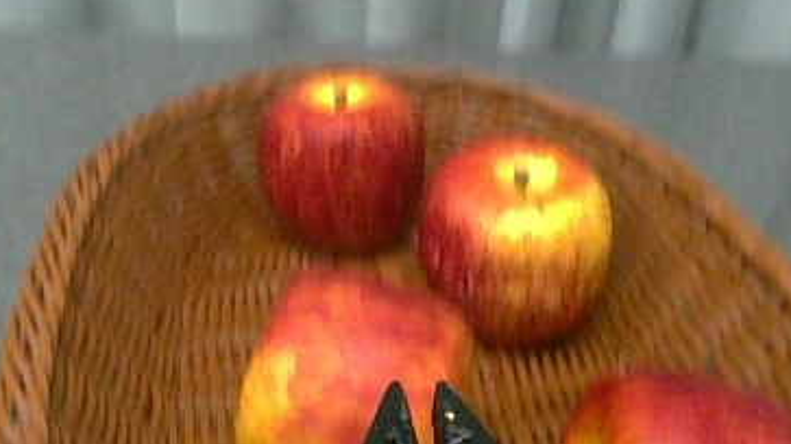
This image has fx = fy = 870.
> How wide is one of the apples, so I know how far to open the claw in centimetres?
6.6 cm.
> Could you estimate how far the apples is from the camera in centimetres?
29.0 cm.
